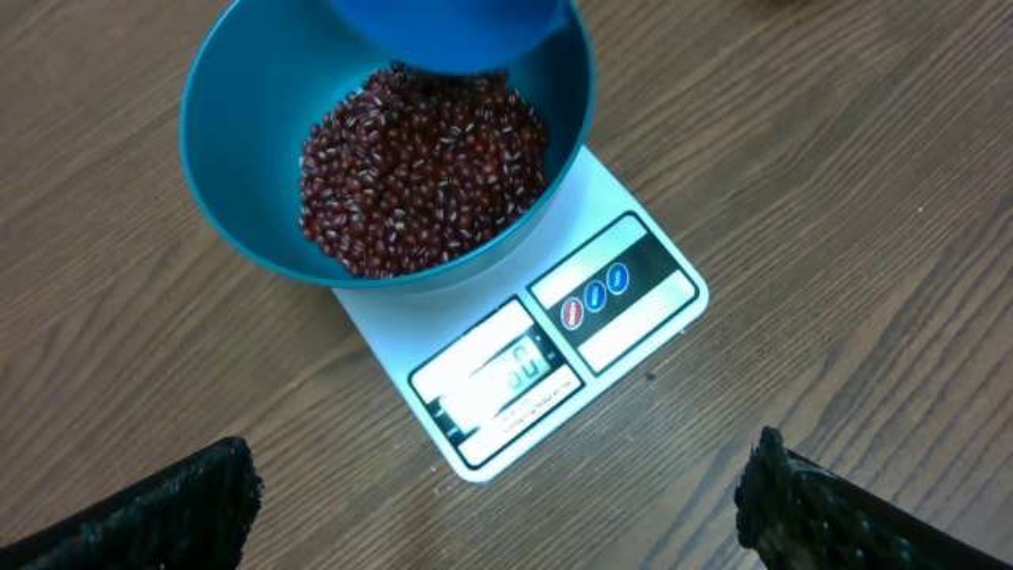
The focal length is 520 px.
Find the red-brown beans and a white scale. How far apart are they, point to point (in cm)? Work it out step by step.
Red-brown beans: at (421, 167), depth ≈ 23.9 cm
White scale: at (538, 357), depth ≈ 25.0 cm
Gap across the image ≈ 10.5 cm
Depth gap = 25.0 - 23.9 = 1.1 cm
Distance = √(gap across the image² + depth gap²) = √(10.5² + 1.1²) = 10.6 cm
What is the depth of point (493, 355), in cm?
25.2
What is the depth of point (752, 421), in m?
0.248
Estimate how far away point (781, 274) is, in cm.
26.8
